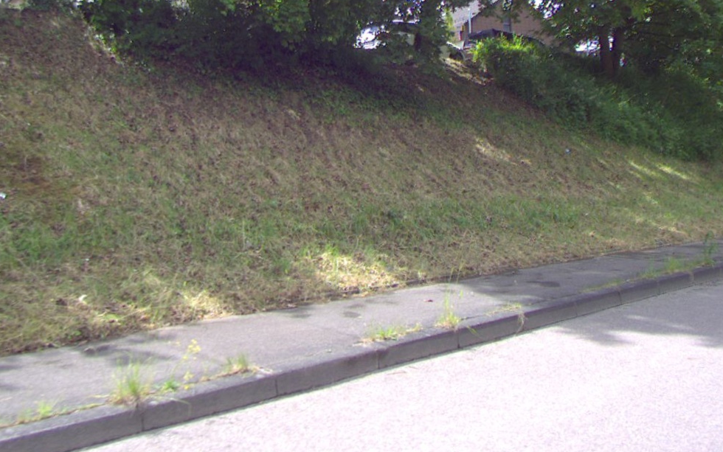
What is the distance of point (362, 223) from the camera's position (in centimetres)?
982

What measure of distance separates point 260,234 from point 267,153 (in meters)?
2.68

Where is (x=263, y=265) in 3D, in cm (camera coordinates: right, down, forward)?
(-105, 41, 782)

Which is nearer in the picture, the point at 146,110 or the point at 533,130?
the point at 146,110

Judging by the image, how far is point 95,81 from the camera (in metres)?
10.7

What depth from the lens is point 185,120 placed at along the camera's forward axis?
1083 cm

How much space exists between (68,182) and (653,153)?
17451mm

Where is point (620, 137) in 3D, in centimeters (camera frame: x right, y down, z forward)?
(706, -240, 2127)

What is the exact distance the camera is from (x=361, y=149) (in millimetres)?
12560

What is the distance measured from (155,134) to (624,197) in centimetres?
1013

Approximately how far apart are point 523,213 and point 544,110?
8875mm

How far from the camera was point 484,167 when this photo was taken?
14.4 m

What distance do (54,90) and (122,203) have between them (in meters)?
3.03

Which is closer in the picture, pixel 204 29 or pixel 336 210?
pixel 336 210

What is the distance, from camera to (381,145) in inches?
517

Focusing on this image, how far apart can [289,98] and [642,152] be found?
11434 mm

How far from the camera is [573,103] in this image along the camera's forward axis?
21.5 metres

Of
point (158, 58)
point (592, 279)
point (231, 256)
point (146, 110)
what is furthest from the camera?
point (158, 58)

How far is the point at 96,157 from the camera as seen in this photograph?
334 inches

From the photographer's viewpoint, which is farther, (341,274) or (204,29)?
(204,29)

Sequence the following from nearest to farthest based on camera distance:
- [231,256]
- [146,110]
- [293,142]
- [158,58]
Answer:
1. [231,256]
2. [146,110]
3. [293,142]
4. [158,58]

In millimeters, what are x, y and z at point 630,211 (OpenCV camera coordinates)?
(4995, -293, 14667)

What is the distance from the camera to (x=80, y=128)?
358 inches
